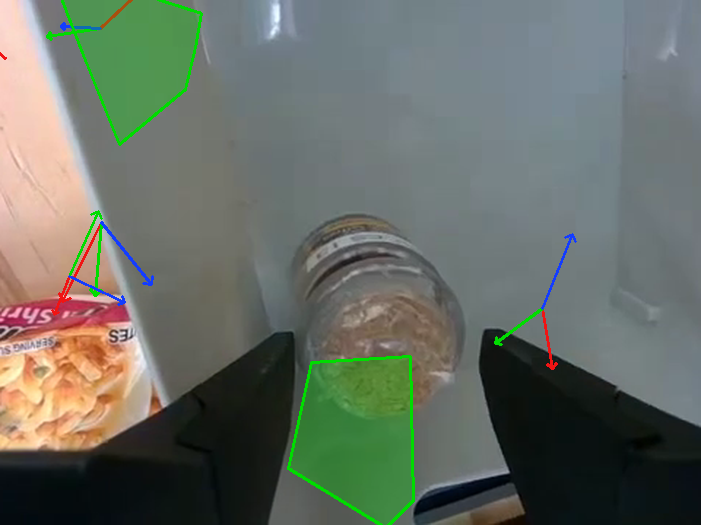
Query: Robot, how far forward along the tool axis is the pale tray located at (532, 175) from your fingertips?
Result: Around 54 millimeters.
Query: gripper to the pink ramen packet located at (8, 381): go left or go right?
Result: Left.
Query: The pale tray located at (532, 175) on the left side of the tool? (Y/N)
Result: N.
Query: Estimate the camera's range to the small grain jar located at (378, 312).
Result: Around 92 millimeters.
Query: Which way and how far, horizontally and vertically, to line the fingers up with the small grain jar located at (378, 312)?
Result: 4 millimeters left / 16 millimeters up.
